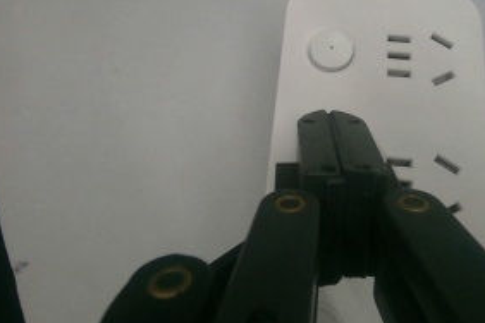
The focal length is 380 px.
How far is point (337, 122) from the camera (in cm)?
9.0
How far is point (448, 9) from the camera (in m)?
0.126
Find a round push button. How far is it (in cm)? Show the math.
Position in the image: (331, 48)
Edges: (308, 50), (353, 50)
Apparent size = 353 - 308 = 45 px
Real size ~ 1.4 cm
Depth = focal length * real size / apparent size = 380 * 1.4 / 45 = 11.8 cm
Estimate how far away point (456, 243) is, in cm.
5.8
